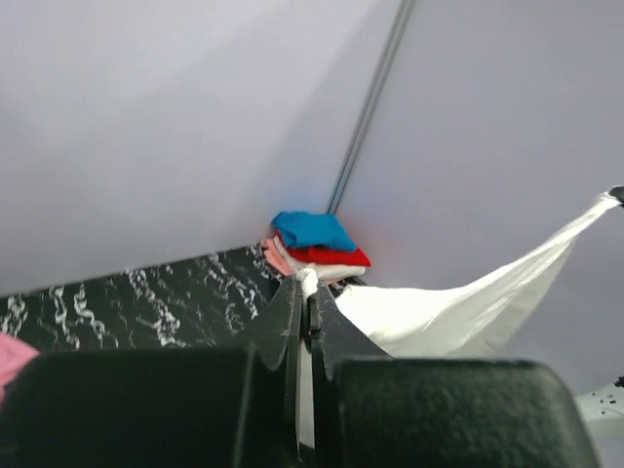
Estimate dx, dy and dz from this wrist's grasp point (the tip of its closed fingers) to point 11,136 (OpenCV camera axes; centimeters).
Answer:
(-48.6, -18.3, 45.7)

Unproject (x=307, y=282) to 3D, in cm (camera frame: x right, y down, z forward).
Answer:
(-0.2, 1.5, 12.9)

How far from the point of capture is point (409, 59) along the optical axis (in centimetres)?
100.2

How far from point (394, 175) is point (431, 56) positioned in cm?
32.1

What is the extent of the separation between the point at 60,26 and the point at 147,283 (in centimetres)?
54.3

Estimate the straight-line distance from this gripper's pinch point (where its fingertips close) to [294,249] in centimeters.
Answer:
91.7

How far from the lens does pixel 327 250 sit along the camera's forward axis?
1.094 metres

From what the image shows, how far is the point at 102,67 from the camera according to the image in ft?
2.071

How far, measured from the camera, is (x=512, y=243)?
88.4 centimetres

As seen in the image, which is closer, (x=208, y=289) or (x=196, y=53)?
(x=196, y=53)

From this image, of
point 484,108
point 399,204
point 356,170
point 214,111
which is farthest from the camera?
point 356,170

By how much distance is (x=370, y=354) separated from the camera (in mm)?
77

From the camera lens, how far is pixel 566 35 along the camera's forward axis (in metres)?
0.738

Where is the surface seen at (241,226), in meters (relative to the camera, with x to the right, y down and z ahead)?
(-0.206, -0.031, 1.088)

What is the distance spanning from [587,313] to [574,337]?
66 millimetres

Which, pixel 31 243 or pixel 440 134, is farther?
pixel 440 134

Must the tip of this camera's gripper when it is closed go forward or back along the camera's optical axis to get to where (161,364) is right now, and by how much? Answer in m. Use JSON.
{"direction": "back", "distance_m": 0.116}

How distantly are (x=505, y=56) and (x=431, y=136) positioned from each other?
9.57 inches

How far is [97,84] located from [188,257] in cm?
49.4

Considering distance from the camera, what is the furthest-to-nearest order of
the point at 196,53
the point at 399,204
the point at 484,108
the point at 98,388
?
the point at 399,204 > the point at 484,108 > the point at 196,53 > the point at 98,388

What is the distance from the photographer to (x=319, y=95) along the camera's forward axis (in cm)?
97.9

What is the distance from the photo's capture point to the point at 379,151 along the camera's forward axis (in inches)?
44.28

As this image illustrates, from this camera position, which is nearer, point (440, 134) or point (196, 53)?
point (196, 53)

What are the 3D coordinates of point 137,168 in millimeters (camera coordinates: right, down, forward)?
(-362, -143, 779)

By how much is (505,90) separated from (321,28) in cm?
43.6

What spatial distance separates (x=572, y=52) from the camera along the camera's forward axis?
2.412 ft

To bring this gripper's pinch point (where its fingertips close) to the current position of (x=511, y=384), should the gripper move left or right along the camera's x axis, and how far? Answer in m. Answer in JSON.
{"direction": "right", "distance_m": 0.019}
